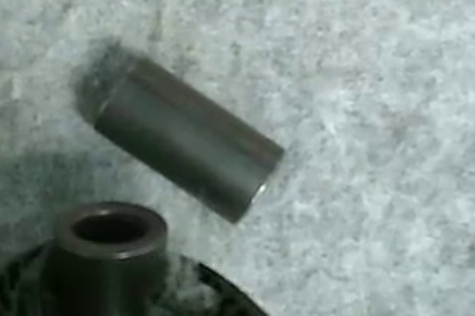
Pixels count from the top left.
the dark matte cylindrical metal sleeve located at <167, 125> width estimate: 16 millimetres.
